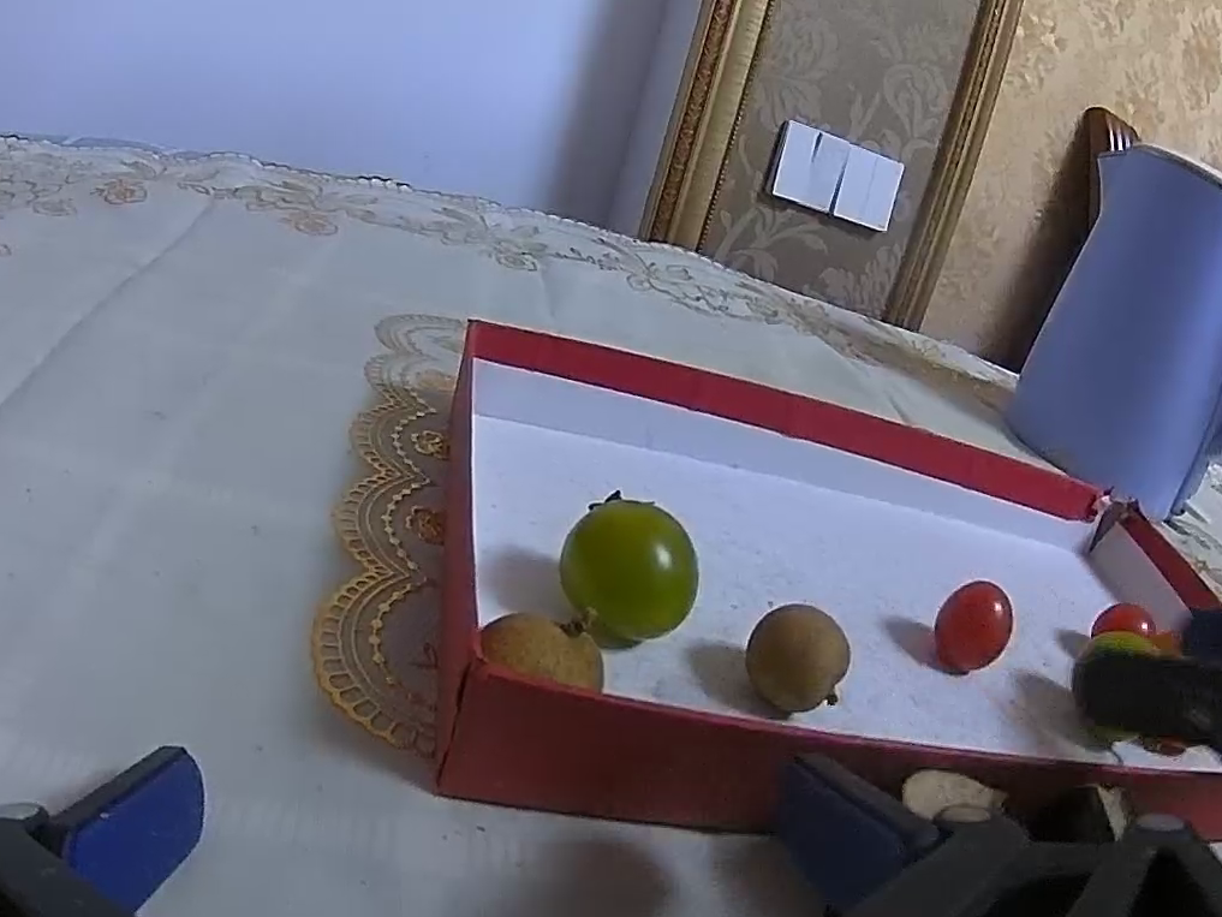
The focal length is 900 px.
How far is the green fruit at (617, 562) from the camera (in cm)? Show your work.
True size ≈ 3.5 cm
Endpoints: (566, 538), (694, 598)
Size in the image = √((694 − 566)² + (598 − 538)²) = 141 px
Depth = focal length × true size ÷ size in the image = 900 × 3.5 ÷ 141 = 22.3 cm
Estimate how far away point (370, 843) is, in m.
0.157
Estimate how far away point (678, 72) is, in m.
0.838
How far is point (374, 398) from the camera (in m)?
0.318
